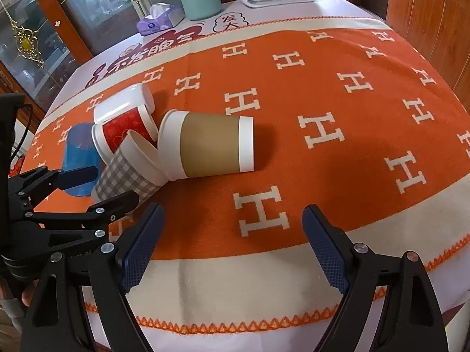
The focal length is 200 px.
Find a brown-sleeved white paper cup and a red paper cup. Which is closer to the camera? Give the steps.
Brown-sleeved white paper cup: at (197, 145), depth ≈ 17.3 cm
Red paper cup: at (108, 135), depth ≈ 21.5 cm
Depths: 17.3 < 21.5
Closer to the camera: brown-sleeved white paper cup
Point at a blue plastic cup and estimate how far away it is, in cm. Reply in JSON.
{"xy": [81, 154], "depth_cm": 23.3}
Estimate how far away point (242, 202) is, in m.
0.200
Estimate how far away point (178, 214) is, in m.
0.208
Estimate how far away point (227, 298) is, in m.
0.152
